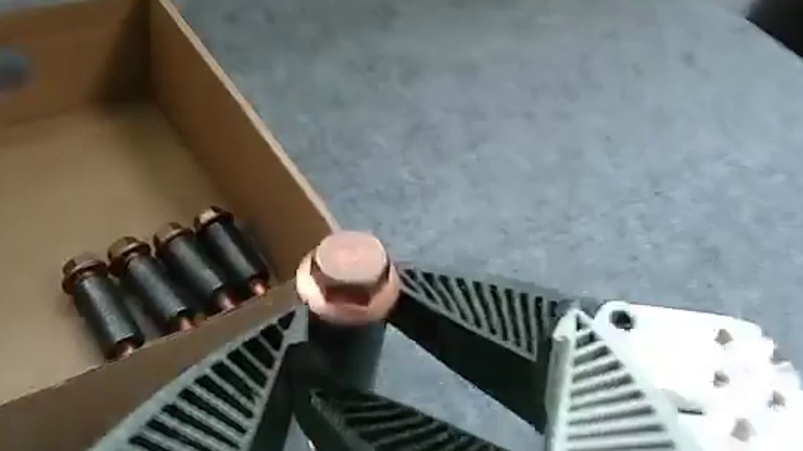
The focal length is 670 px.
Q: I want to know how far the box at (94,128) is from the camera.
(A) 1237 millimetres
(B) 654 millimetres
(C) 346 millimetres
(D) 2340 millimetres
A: C
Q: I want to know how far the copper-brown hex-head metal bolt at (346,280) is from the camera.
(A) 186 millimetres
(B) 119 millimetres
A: B
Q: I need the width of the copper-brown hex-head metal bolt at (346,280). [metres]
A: 0.016 metres.
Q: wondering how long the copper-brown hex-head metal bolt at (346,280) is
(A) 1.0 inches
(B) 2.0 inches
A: A
